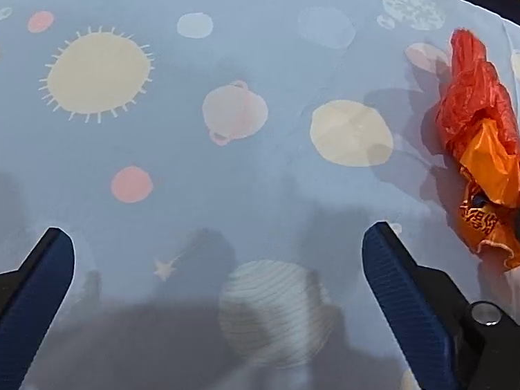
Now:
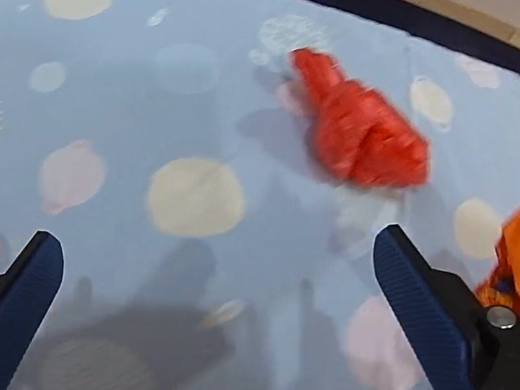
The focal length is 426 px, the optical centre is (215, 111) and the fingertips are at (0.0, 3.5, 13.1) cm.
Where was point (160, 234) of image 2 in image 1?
[325, 163]
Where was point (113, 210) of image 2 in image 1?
[277, 143]
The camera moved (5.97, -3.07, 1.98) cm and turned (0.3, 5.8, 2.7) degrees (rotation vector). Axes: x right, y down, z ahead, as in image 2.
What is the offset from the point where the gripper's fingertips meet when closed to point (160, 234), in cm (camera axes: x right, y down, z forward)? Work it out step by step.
Match in image 1: (325, 163)
Lens distortion: small
Corrected for the turn = (325, 163) rotated by (-0.3, -5.8, -2.7) degrees = (282, 160)
Disparity in x = 282 - 160 = 122 px
Pixels from centre = 282 - 215 = 67 px
Depth = (focal length · move right - pixels from centre · move ahead) / disparity = (426 · 5.97 - 67 · 1.98) / 122 = (2543.22 - 132.66) / 122 = 2410.56 / 122 = 19.8 cm
Right of the camera ≈ -2.6 cm
Down from the camera ≈ 6.0 cm
From the fingertips = (right, down, depth) - fingertips = (-2.6, 6.0, 19.8) - (0.0, 3.5, 13.1) = (-2.6, 2.5, 6.7) cm
Would closing now pinch that exact spot? no
